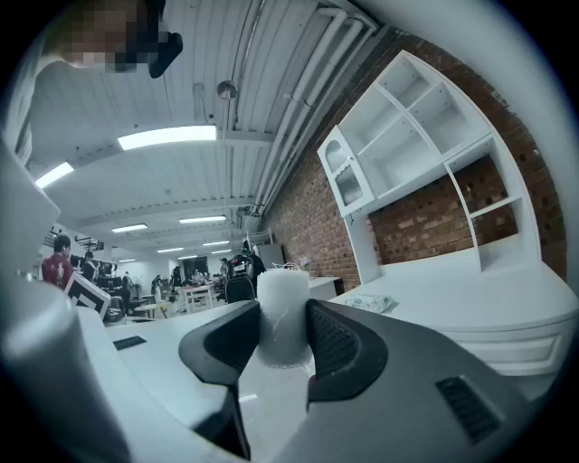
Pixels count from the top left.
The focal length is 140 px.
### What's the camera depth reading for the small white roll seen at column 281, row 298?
0.10 m

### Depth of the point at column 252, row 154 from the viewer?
2.13 m

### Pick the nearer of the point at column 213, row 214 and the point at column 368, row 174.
the point at column 368, row 174

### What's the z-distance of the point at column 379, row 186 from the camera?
0.78 m

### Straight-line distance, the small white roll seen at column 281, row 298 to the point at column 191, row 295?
4.59 m

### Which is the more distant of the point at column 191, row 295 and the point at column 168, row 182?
the point at column 191, row 295

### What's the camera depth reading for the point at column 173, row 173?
1.91 m

